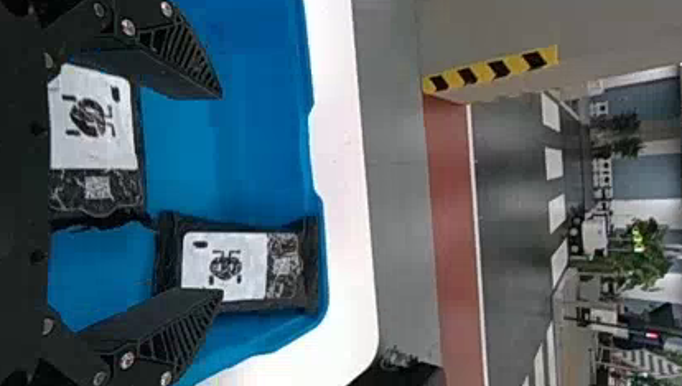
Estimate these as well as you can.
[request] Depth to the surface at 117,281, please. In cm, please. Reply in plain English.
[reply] The depth of the surface at 117,281 is 27.4 centimetres.
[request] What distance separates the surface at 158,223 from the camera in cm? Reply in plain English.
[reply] The surface at 158,223 is at a depth of 28.4 centimetres.
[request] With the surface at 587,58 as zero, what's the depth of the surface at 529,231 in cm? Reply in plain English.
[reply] Relative to the camera, the surface at 529,231 is deeper than the surface at 587,58 by 266.5 centimetres.
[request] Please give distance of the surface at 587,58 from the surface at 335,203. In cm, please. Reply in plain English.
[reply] Straight-line distance, the surface at 587,58 to the surface at 335,203: 203.0 centimetres.
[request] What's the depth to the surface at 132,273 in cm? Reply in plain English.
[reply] The surface at 132,273 has a depth from the camera of 28.3 centimetres.
